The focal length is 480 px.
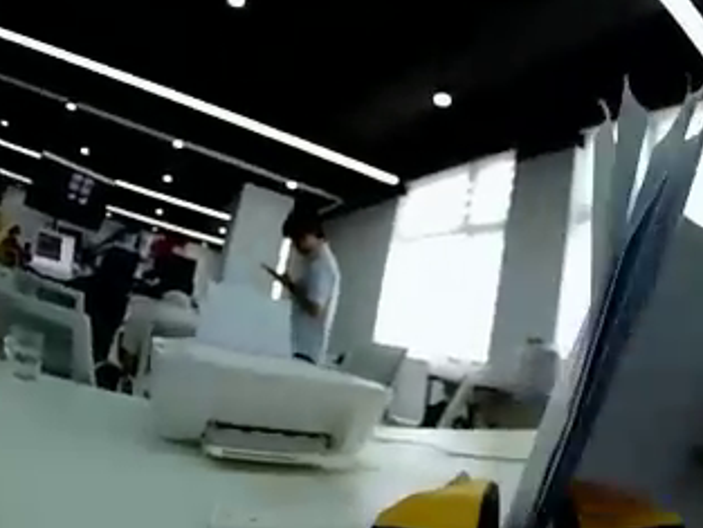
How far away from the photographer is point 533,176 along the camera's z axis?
3.37 metres

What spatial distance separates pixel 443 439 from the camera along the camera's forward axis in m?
1.13

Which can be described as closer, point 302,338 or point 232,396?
point 232,396

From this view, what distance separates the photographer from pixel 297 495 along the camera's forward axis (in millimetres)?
583

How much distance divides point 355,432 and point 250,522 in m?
0.39

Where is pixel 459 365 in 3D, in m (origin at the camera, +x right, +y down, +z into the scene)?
(0.829, 0.799, 3.611)

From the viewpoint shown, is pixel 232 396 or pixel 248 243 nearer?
pixel 232 396

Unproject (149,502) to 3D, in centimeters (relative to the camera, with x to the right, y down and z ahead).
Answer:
(-24.8, 25.0, 44.8)

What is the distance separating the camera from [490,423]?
105.68 inches

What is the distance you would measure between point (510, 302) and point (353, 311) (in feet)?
8.01

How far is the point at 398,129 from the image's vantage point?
13.794 ft

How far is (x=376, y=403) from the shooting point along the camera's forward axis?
830 mm

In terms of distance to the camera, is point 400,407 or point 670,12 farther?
point 400,407

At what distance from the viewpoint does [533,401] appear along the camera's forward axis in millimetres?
2309

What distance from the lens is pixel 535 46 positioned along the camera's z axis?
2616mm

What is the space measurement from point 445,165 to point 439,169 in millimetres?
135

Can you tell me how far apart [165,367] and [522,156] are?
344.7cm

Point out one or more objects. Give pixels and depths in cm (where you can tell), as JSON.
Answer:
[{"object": "bright window", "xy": [454, 261]}, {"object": "white printer", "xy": [261, 396], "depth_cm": 77.5}]
